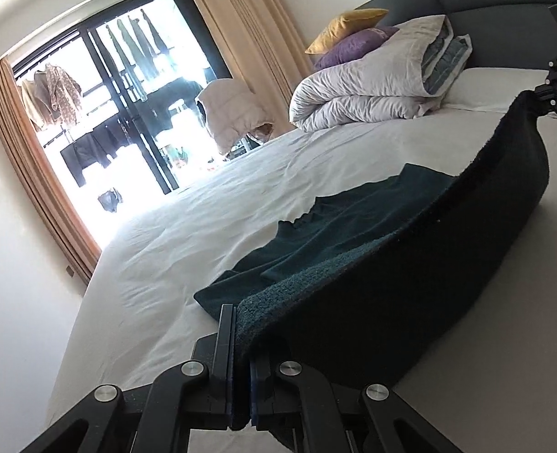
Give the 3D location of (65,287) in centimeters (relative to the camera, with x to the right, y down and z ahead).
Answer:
(-164.9, 46.8, 167.8)

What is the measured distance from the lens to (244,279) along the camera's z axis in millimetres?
460

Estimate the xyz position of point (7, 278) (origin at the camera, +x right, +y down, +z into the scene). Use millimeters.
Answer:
(-1546, 284, 1007)

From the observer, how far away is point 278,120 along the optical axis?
249.7 cm

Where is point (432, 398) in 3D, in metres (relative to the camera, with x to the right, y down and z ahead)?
(0.148, 0.153, 0.191)

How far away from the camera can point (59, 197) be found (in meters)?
1.784

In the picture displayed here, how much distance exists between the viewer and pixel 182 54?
260.3 centimetres

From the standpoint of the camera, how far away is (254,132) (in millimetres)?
2347

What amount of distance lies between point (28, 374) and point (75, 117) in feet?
8.592

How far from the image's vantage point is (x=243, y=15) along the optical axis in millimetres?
2088

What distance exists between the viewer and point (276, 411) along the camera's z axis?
0.061 m

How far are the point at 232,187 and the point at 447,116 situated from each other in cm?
94.3

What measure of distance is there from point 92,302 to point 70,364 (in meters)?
0.264

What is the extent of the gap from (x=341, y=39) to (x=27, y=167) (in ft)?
8.130

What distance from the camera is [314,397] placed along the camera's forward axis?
6.3cm

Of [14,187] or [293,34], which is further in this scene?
[293,34]

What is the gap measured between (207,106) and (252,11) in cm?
115.1

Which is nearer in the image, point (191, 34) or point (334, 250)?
point (334, 250)

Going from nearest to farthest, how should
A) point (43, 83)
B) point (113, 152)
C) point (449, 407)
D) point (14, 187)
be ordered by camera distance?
point (449, 407) < point (14, 187) < point (43, 83) < point (113, 152)

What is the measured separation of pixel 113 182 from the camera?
10.382 ft

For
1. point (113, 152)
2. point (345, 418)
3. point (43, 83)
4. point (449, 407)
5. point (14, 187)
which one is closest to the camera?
point (345, 418)

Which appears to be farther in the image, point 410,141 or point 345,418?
point 410,141

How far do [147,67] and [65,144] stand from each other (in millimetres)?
1485
